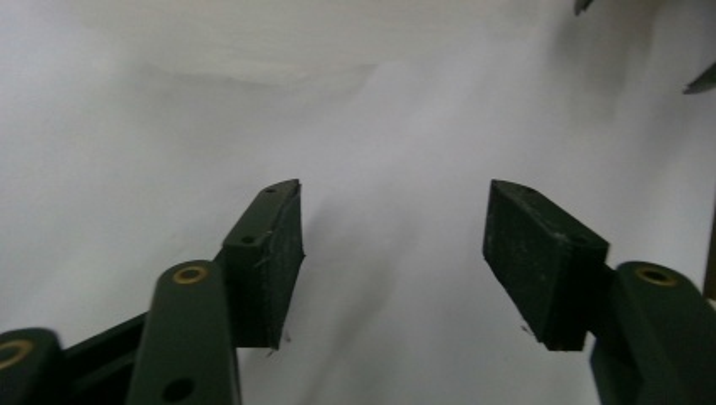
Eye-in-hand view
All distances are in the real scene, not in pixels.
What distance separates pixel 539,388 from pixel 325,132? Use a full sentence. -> The vector from pixel 539,388 to pixel 325,132 has a length of 0.124 meters.
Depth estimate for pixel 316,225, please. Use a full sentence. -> The depth of pixel 316,225 is 0.134 meters.
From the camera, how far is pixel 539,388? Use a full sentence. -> Pixel 539,388 sits 0.130 meters from the camera.
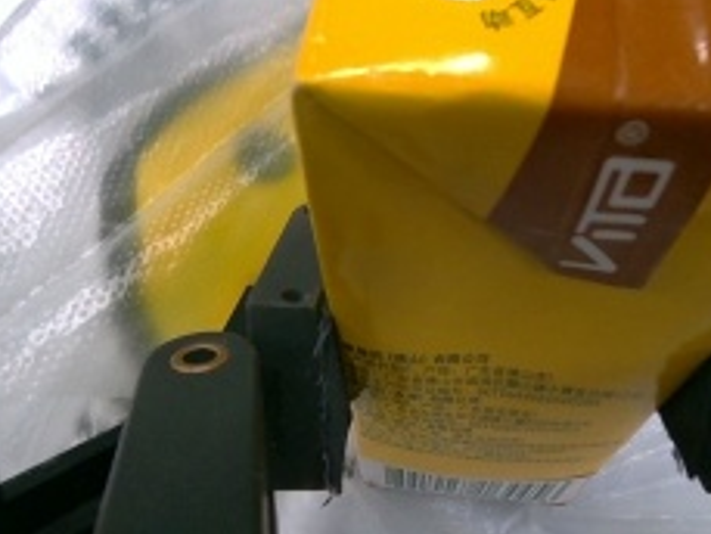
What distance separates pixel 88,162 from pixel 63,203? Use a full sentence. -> The vector from pixel 88,162 to pixel 63,203 has a length of 0.012 meters.
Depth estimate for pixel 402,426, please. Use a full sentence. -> The depth of pixel 402,426 is 0.095 meters.
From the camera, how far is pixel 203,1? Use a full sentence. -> Pixel 203,1 sits 0.195 meters from the camera.
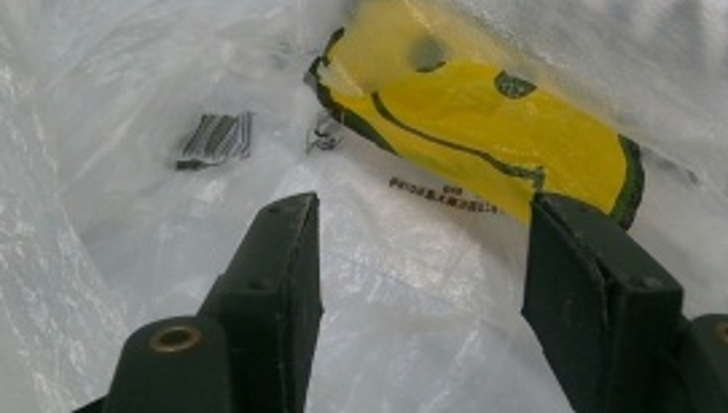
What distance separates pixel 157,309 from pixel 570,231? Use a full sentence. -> The vector from pixel 157,309 to pixel 570,231 has a length of 0.141 meters.
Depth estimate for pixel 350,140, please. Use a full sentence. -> The depth of pixel 350,140 is 0.206 meters.
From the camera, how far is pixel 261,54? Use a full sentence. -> Pixel 261,54 sits 0.220 meters from the camera.
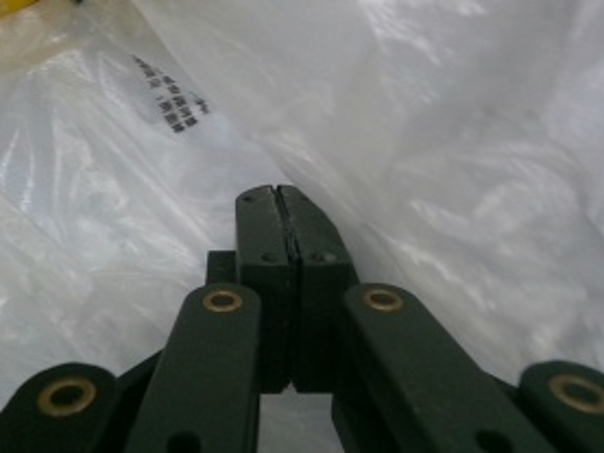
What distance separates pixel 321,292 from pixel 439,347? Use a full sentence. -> The vector from pixel 321,292 to pixel 439,347 has a length of 0.020 meters.
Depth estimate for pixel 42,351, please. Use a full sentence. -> The depth of pixel 42,351 is 0.097 meters.
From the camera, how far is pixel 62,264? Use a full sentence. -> Pixel 62,264 sits 0.109 meters from the camera.
